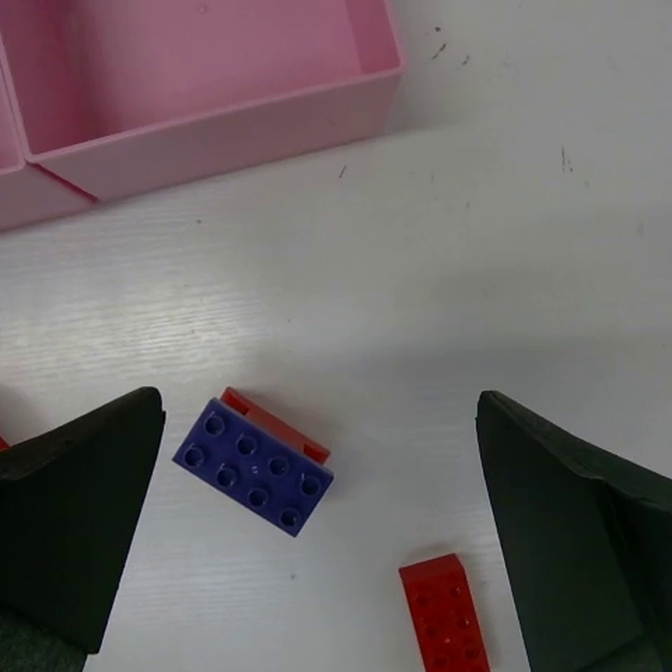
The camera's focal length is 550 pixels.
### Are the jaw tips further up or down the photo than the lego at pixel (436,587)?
Up

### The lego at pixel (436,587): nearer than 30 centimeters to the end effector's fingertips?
Yes

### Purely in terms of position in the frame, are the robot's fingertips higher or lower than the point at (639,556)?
Higher

